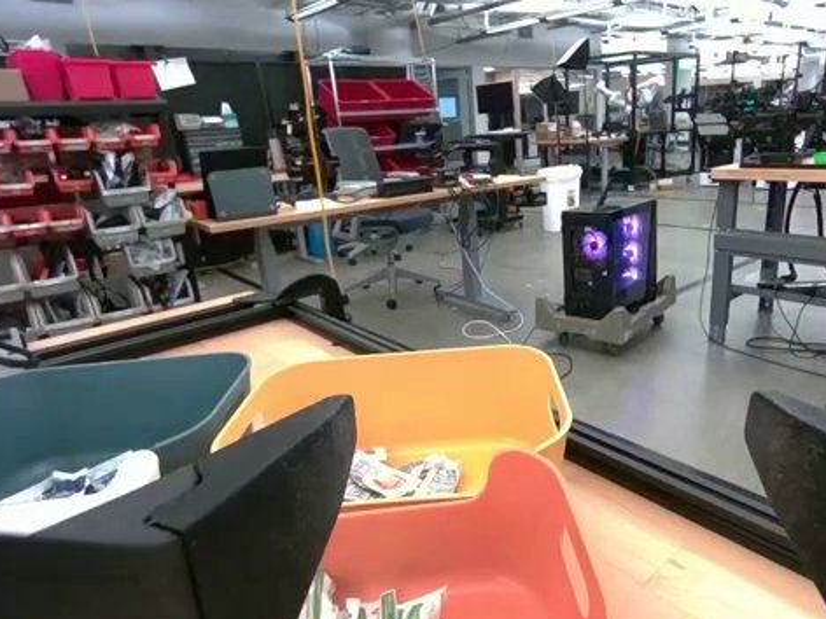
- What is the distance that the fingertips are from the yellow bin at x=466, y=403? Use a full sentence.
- The yellow bin at x=466, y=403 sits 0.340 meters from the gripper's fingertips.
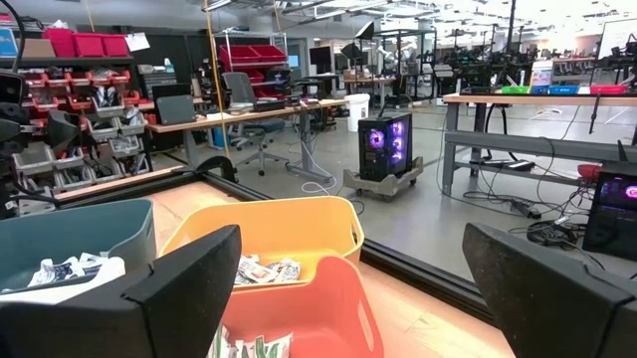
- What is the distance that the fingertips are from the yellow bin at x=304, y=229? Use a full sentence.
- The yellow bin at x=304, y=229 sits 0.340 meters from the gripper's fingertips.
